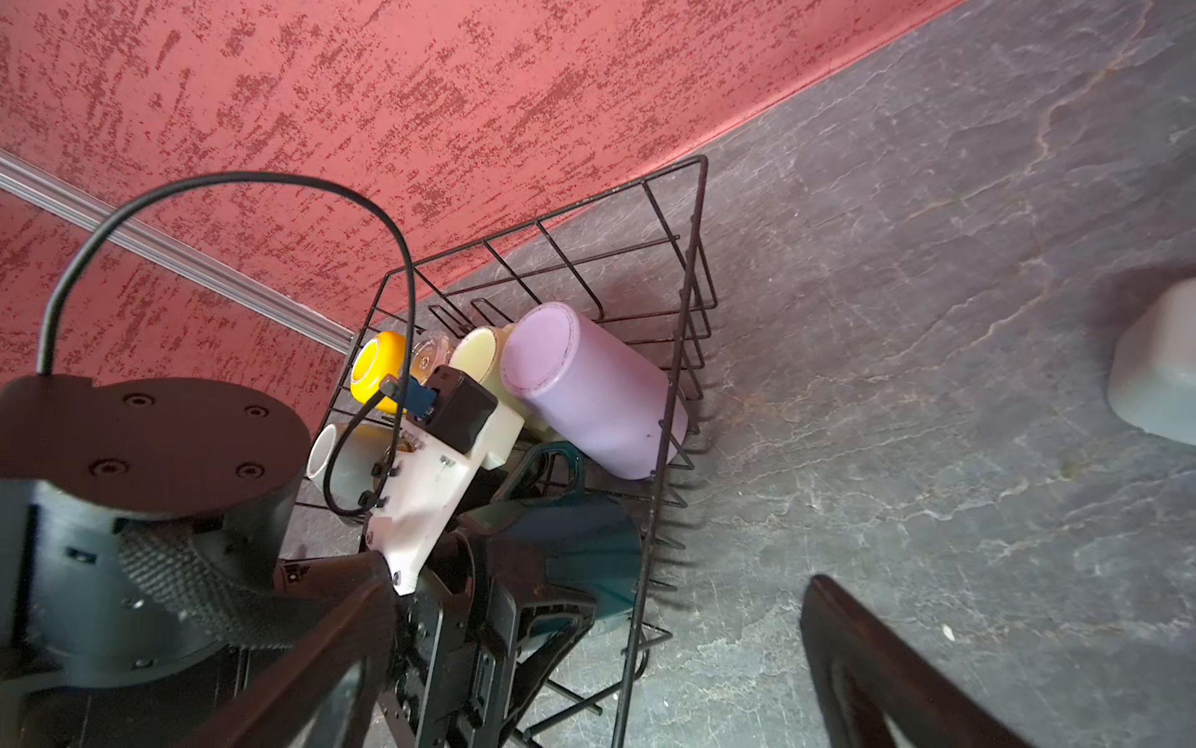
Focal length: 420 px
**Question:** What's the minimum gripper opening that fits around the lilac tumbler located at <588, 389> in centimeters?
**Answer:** 6.7 centimetres.

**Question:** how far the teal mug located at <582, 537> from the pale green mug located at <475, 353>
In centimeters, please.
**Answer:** 16.2 centimetres.

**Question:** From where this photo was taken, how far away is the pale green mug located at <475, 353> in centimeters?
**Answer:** 32.8 centimetres.

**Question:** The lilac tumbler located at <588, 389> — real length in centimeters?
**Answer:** 12.0 centimetres.

